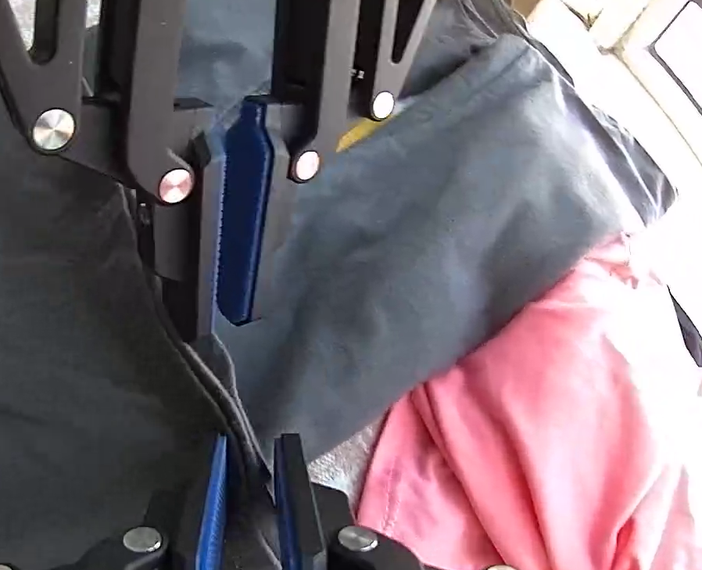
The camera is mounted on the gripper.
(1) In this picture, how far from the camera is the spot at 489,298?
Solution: 0.19 metres
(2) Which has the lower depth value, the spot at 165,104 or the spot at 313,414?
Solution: The spot at 165,104
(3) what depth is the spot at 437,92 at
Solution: 0.22 metres
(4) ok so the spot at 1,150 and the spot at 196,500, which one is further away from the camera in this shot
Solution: The spot at 1,150
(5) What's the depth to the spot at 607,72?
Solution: 0.35 metres
